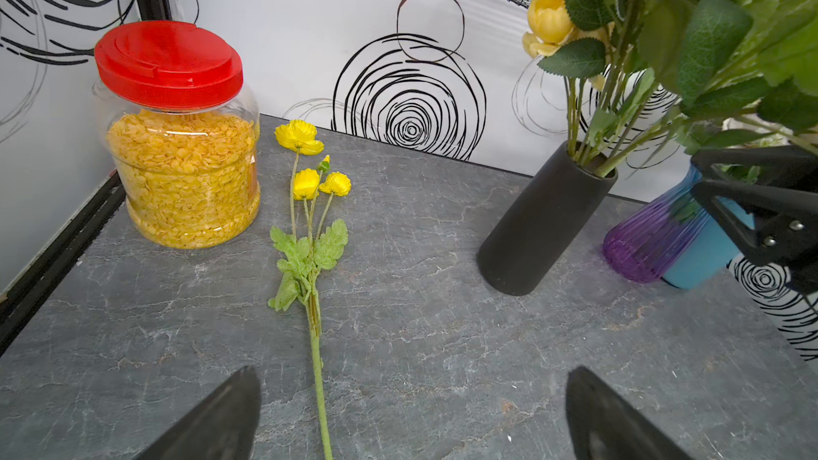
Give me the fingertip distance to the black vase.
Around 32.5 cm.

